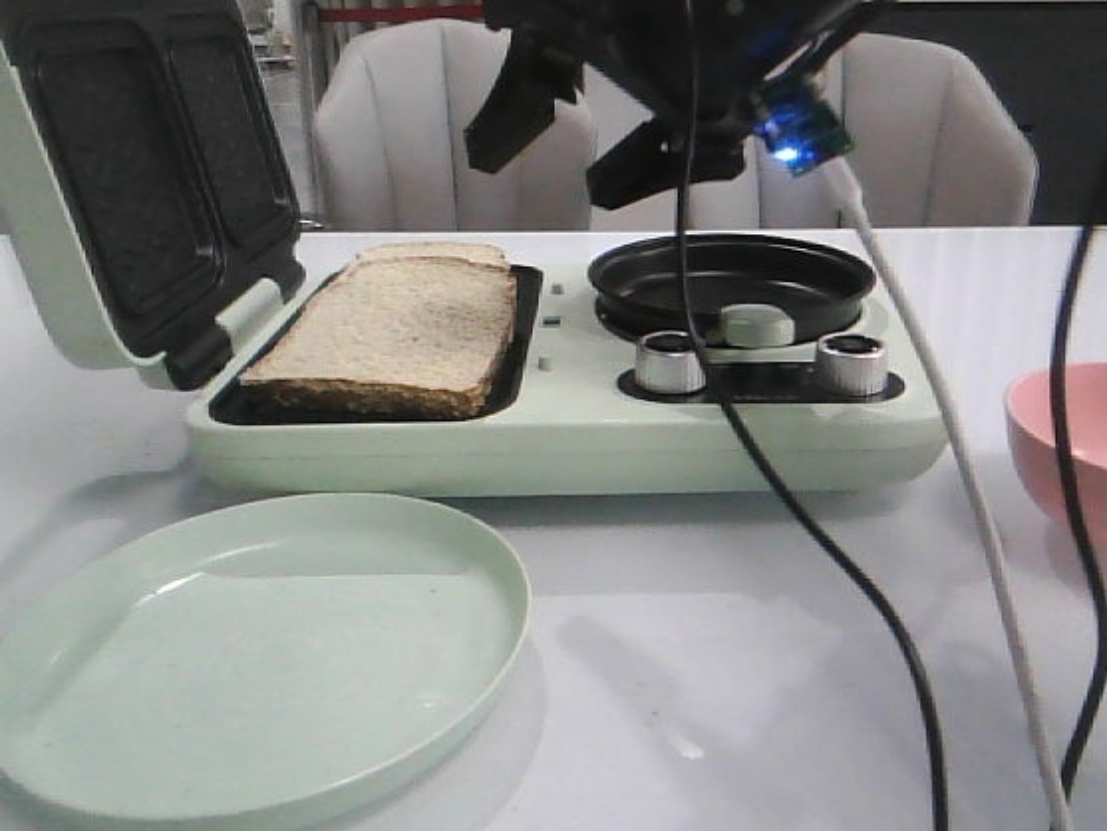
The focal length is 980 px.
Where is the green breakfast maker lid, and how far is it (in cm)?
(146, 158), 46.6 cm
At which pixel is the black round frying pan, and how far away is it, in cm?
(692, 279), 64.0 cm
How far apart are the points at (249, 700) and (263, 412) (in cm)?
14.5
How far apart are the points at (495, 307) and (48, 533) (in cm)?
23.6
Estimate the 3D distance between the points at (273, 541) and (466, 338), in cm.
12.8
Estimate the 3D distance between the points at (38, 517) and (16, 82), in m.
0.210
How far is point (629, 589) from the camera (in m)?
0.417
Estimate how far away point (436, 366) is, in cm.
44.6
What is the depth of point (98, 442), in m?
0.548
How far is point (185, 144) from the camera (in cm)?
49.7
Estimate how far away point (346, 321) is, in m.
0.483
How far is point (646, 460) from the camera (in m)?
0.429
